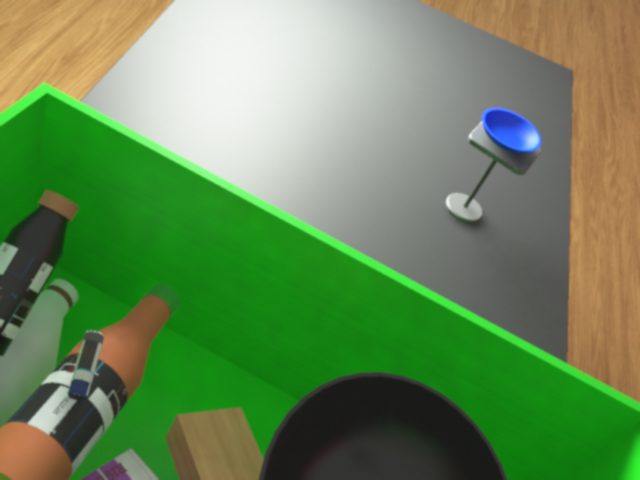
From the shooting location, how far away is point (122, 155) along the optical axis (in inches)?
26.99

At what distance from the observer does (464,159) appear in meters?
1.206

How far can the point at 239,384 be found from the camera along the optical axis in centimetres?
79.5

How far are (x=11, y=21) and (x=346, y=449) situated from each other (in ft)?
7.785

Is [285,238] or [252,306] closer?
[285,238]

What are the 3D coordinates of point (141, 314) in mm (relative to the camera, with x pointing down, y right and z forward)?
(64, -153, 659)

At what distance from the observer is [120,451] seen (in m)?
0.706

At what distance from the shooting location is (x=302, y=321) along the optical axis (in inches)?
28.72

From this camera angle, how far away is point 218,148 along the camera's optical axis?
3.401ft

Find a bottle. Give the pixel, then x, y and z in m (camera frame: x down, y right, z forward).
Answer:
(30, 261), at (0.017, -0.230, 0.612)

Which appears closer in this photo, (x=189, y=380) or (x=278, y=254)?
(x=278, y=254)

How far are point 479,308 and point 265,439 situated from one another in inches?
14.25

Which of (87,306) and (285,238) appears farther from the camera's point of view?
(87,306)

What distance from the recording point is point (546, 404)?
678 mm

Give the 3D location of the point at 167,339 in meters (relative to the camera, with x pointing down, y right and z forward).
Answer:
(0.104, -0.159, 0.803)

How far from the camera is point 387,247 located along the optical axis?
3.321 ft

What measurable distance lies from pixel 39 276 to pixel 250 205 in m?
0.181

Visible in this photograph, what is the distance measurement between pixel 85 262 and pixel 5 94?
170.3 cm
